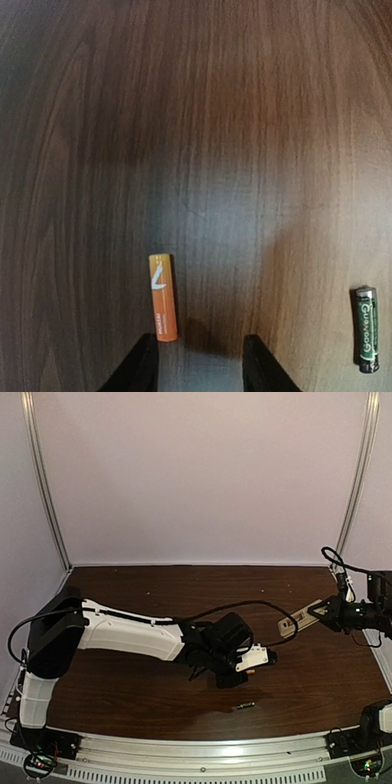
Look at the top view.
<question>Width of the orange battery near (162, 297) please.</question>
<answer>Something like 1.1cm.</answer>
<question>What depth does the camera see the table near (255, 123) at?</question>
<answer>Close to 13.7cm.</answer>
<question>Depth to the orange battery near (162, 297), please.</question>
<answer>Approximately 12.5cm.</answer>
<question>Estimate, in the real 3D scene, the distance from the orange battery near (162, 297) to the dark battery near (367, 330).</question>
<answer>About 9.8cm.</answer>
